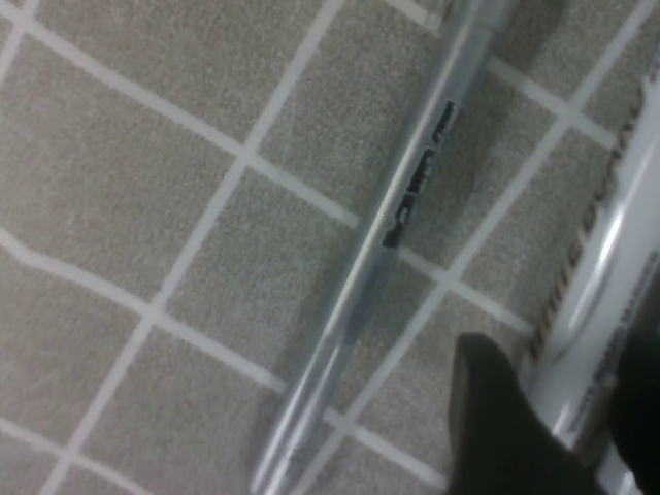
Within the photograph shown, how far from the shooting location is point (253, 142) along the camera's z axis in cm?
13.1

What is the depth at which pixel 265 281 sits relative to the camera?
138 mm

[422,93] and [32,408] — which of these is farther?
[32,408]

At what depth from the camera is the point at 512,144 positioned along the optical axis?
12.8cm

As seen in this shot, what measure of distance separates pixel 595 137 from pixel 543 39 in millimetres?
22

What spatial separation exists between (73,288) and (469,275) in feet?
0.289

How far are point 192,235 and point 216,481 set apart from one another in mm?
61

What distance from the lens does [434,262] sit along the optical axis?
0.443 ft

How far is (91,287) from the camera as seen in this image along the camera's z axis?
141 millimetres

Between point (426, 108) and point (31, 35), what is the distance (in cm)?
8.2

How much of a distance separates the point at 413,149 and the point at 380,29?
0.024 m

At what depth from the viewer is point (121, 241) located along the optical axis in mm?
138

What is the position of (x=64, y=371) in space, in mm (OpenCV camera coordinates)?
(-60, 27, 147)

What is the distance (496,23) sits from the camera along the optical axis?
12.3 centimetres

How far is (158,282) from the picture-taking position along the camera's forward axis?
0.140 metres

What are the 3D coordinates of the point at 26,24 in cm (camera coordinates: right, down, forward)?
(-6.0, -4.7, 12.8)

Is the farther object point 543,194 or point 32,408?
point 32,408

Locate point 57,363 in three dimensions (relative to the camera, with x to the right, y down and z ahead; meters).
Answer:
(-0.062, 0.025, 0.146)

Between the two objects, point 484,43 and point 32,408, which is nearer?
point 484,43

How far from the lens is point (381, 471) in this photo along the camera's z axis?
148mm

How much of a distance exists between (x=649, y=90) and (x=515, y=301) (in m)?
0.049
